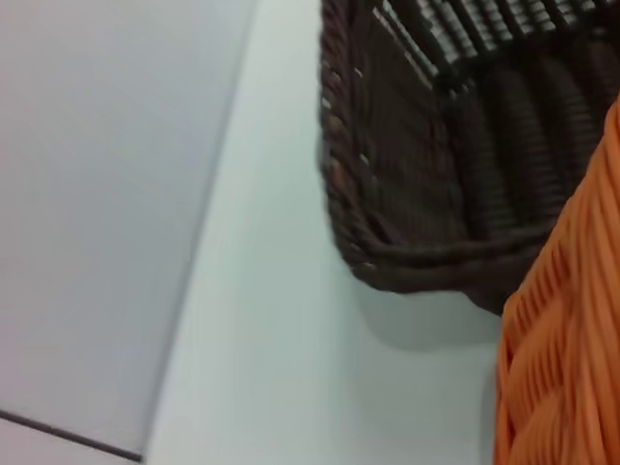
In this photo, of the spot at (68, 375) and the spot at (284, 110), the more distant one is the spot at (284, 110).
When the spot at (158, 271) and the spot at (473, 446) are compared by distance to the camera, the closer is the spot at (473, 446).
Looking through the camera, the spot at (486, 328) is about 38.3 centimetres away.
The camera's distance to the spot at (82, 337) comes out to 42.2 centimetres.
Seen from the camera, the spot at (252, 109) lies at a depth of 54.0 centimetres.
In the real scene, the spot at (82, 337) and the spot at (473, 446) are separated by 20.2 centimetres, point to point.
